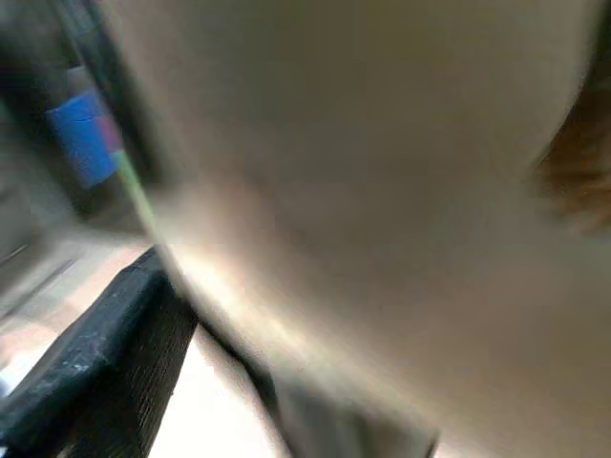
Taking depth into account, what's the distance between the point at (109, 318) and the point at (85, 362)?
approx. 0.008 metres

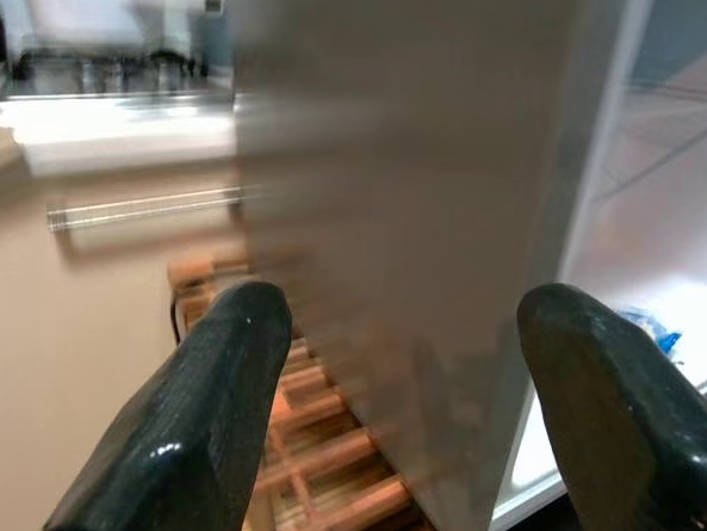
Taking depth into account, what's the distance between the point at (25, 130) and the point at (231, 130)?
approx. 0.194 metres

